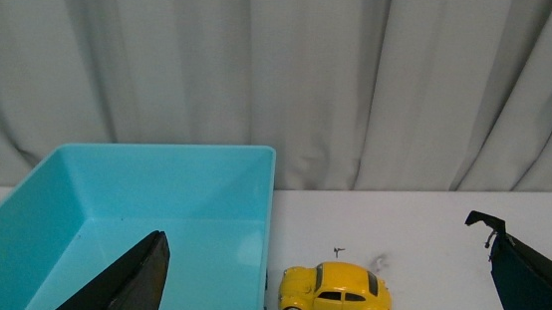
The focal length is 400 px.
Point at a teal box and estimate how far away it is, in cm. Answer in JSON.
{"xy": [94, 198], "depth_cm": 47.0}
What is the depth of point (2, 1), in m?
0.38
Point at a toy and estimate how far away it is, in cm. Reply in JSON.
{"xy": [342, 291], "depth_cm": 35.5}
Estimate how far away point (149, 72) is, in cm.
42.1
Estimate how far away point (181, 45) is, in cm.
40.8
